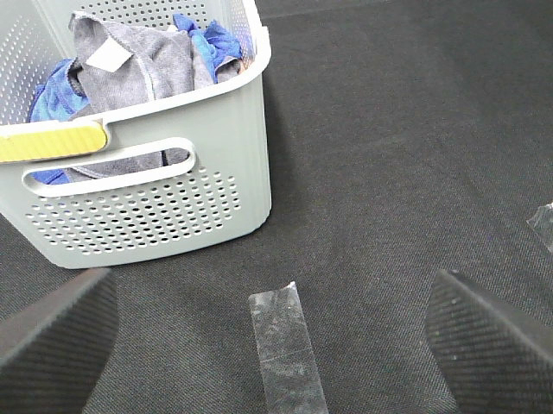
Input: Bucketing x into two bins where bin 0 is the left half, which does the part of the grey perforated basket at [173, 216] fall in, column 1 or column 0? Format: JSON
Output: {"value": "column 0"}
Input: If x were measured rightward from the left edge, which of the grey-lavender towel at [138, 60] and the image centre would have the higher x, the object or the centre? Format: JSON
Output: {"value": "the centre"}
